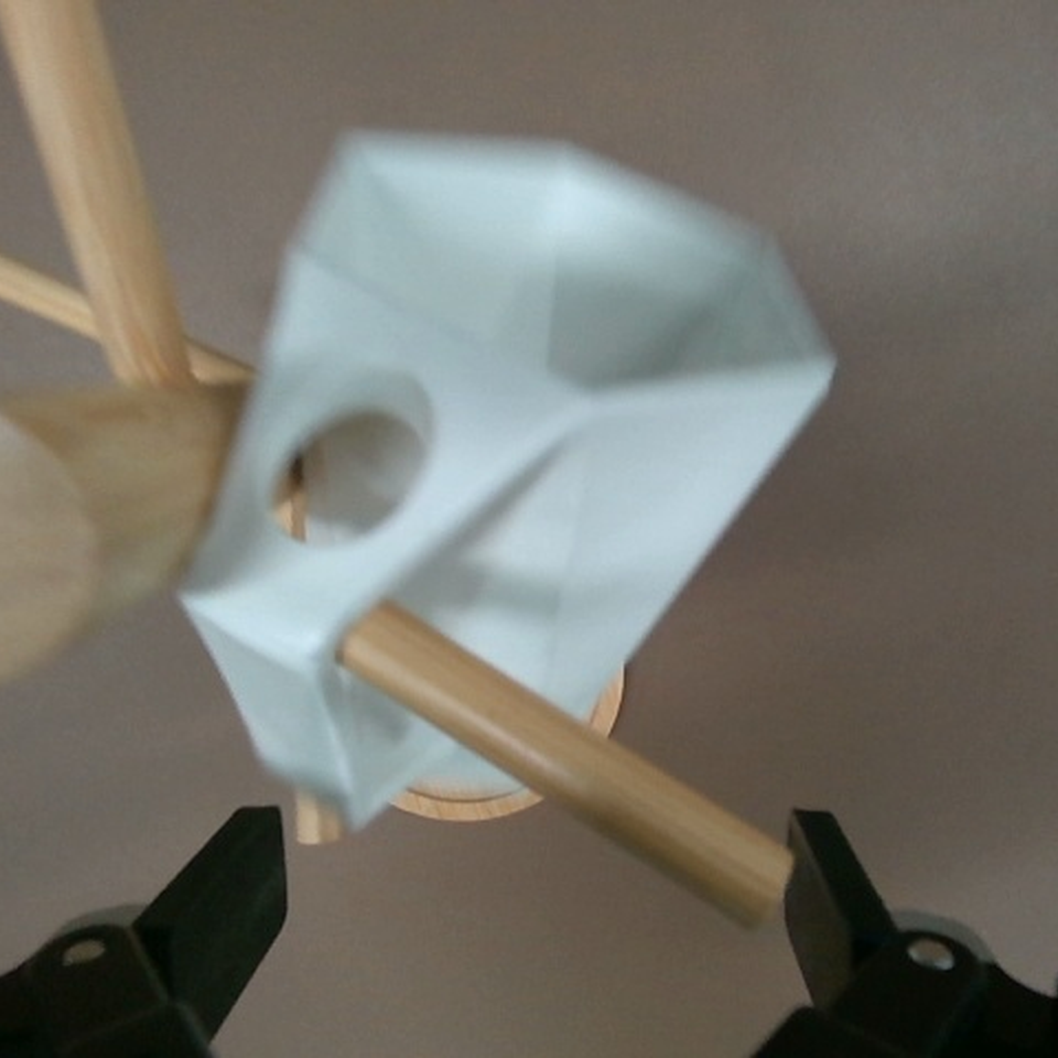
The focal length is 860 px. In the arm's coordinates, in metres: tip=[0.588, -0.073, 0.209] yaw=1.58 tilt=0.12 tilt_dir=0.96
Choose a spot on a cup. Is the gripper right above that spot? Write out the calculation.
Cup: at (541, 422)
Spot straight below the gripper: (519, 605)
Error right in the image ≈ 0.003 m
Error up in the image ≈ 0.085 m
Image right, in the arm's axes = (cos(yaw), sin(yaw)) = (cos(1.58), sin(1.58)) = (-0.009, 1.000)
Image up, in the arm's axes = (-sin(yaw), cos(yaw)) = (-1.000, -0.009)
Move = error right × image right + error up × image up = 0.003 × (-0.009, 1.000) + 0.085 × (-1.000, -0.009) = (-0.085, 0.002) m
New position = tip + move = (0.588, -0.073) + (-0.085, 0.002) = (0.503, -0.071) m
Length of the move = √((-0.085)² + 0.002²) = 0.085 m
Lined up (within 0.02 m)? 0.085 ≥ 0.02, so no
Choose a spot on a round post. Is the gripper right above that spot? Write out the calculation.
Round post: at (9, 532)
Spot straight below the gripper: (519, 605)
Error right in the image ≈ -0.042 m
Error up in the image ≈ 0.078 m
Image right, in the arm's axes = (cos(yaw), sin(yaw)) = (cos(1.58), sin(1.58)) = (-0.009, 1.000)
Image up, in the arm's axes = (-sin(yaw), cos(yaw)) = (-1.000, -0.009)
Move = error right × image right + error up × image up = -0.042 × (-0.009, 1.000) + 0.078 × (-1.000, -0.009) = (-0.078, -0.043) m
New position = tip + move = (0.588, -0.073) + (-0.078, -0.043) = (0.510, -0.116) m
Length of the move = √((-0.078)² + (-0.043)²) = 0.089 m
Lined up (within 0.02 m)? 0.089 ≥ 0.02, so no
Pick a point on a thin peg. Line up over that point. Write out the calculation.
Thin peg: at (583, 772)
Spot straight below the gripper: (519, 605)
Error right in the image ≈ 0.005 m
Error up in the image ≈ 0.048 m, after correcting for the viewing angle (in raw pixels, the point is below the landing spot)
Image right, in the arm's axes = (cos(yaw), sin(yaw)) = (cos(1.58), sin(1.58)) = (-0.009, 1.000)
Image up, in the arm's axes = (-sin(yaw), cos(yaw)) = (-1.000, -0.009)
Move = error right × image right + error up × image up = 0.005 × (-0.009, 1.000) + 0.048 × (-1.000, -0.009) = (-0.048, 0.005) m
New position = tip + move = (0.588, -0.073) + (-0.048, 0.005) = (0.540, -0.068) m
Length of the move = √((-0.048)² + 0.005²) = 0.048 m
Lined up before the move (within 0.02 m)? 0.048 ≥ 0.02, so no
